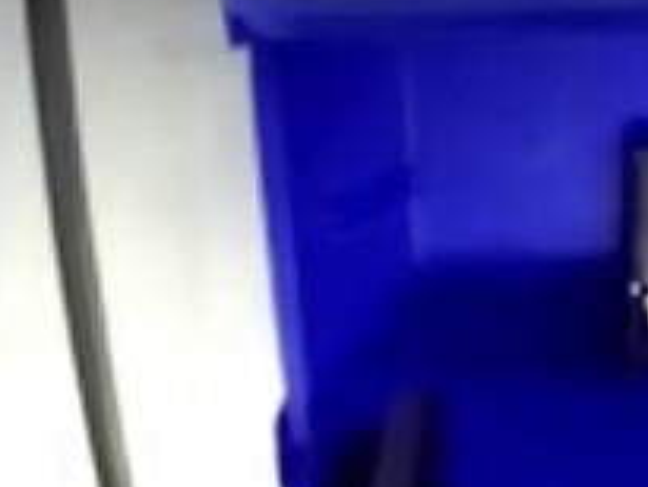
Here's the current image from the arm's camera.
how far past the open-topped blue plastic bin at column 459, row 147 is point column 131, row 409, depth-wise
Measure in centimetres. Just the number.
3.6
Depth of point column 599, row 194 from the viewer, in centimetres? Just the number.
23.7
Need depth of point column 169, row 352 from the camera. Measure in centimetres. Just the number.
26.7
